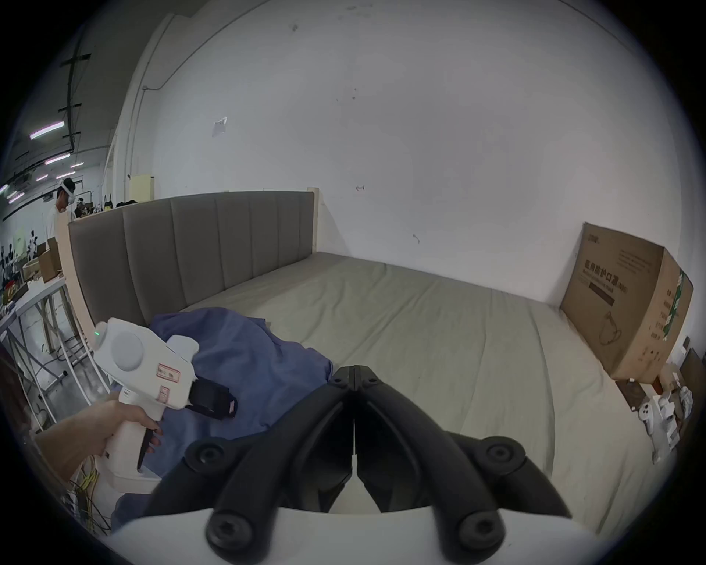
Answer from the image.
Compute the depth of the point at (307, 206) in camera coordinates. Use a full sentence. The point at (307, 206) sits 107.4 cm from the camera.
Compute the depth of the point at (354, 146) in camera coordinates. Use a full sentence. The point at (354, 146) sits 97.8 cm from the camera.
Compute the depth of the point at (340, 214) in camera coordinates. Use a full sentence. The point at (340, 214) sits 115.1 cm from the camera.
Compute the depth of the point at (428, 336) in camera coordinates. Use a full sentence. The point at (428, 336) sits 53.5 cm from the camera.
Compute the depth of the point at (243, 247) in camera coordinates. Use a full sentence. The point at (243, 247) sits 74.0 cm from the camera.
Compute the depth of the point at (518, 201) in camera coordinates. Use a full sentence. The point at (518, 201) sits 75.0 cm from the camera.
